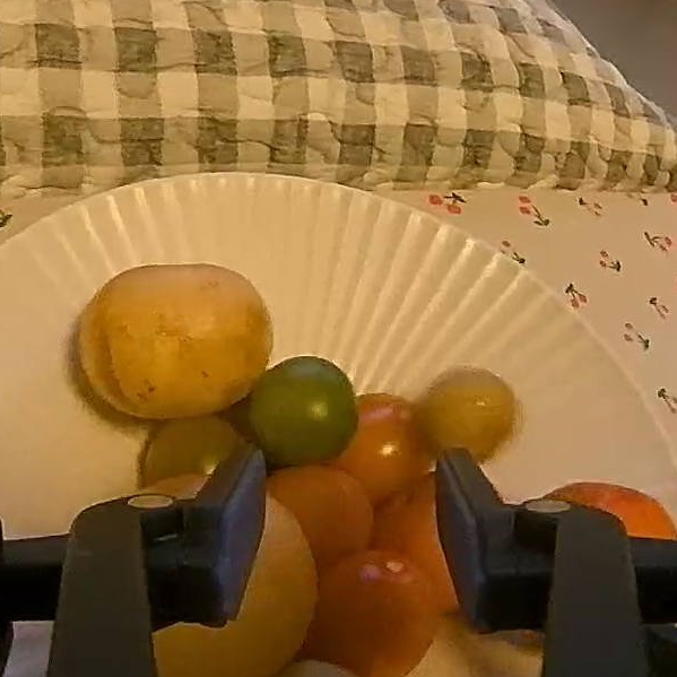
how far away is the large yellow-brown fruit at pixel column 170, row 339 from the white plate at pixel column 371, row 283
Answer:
3.7 inches
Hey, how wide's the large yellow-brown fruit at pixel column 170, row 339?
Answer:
1.9 inches
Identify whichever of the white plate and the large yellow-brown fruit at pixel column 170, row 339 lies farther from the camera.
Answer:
The white plate
